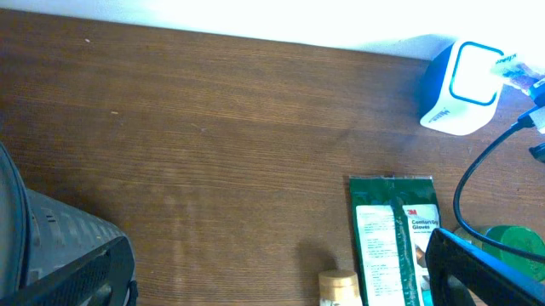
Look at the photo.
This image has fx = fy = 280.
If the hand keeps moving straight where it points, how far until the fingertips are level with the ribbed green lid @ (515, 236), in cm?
18.3 centimetres.
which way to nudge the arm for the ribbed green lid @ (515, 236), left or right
Right.
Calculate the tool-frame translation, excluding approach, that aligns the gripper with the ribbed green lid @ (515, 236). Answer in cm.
Right: 29.3 centimetres and down: 16.4 centimetres.
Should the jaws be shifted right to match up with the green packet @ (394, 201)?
Yes.
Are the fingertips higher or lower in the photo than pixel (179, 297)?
Higher.
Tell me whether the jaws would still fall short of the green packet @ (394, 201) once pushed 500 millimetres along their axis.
No.
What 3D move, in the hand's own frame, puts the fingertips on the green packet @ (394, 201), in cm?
Right: 17.8 centimetres, down: 16.8 centimetres and forward: 26.2 centimetres.
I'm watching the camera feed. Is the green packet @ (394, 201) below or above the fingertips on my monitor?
Above.
